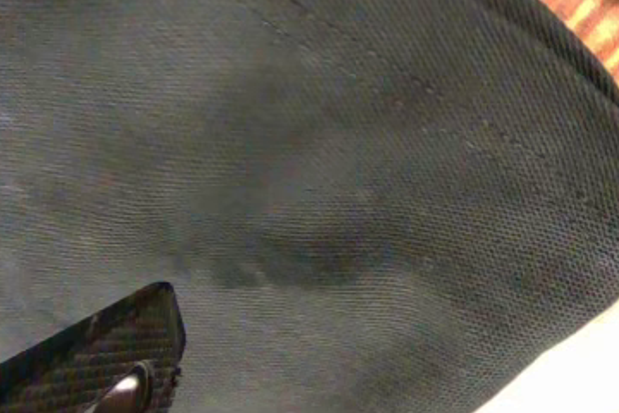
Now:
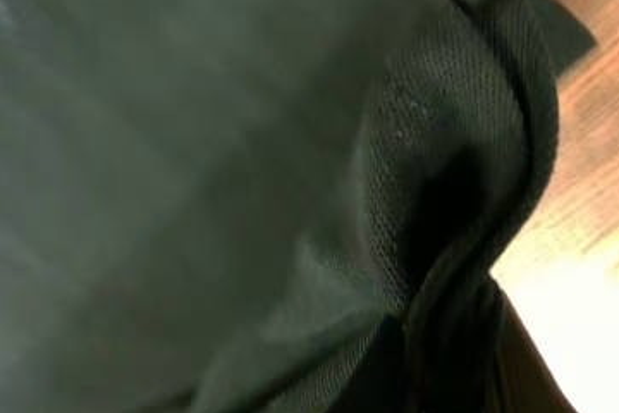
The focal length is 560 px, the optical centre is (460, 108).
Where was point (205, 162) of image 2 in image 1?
out of view
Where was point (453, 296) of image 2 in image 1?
on the gripper
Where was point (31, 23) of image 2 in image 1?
out of view
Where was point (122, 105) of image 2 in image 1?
out of view
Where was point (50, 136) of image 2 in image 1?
out of view
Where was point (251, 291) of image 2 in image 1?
out of view
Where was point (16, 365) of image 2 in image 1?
out of view
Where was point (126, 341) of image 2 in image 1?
out of view
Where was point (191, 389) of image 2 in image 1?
out of view
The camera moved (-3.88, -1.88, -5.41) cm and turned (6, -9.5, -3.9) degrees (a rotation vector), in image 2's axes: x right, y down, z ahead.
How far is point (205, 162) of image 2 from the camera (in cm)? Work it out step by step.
Same point in image 1: out of view, so can't triangulate
Estimated depth ≈ 16.3 cm
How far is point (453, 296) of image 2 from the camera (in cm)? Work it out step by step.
Same point in image 1: it moves with the camera, so can't triangulate
Estimated depth ≈ 8.6 cm
